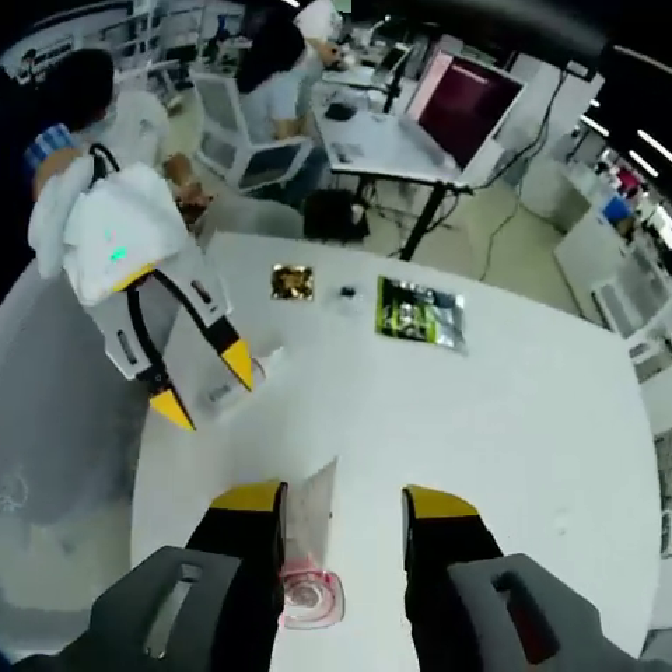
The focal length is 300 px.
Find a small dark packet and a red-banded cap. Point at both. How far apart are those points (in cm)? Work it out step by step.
Small dark packet: at (290, 283), depth: about 42.4 cm
Red-banded cap: at (311, 594), depth: about 12.0 cm
Gap across the image: about 24.0 cm
Depth gap = 42.4 - 12.0 = 30.4 cm
Distance = sqrt(gap across the image^2 + depth gap^2) = sqrt(24.0^2 + 30.4^2) = 38.7 cm
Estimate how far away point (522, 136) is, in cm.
237.2
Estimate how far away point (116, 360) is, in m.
0.162
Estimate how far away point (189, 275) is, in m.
0.179
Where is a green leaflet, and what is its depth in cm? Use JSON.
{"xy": [420, 310], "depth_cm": 45.5}
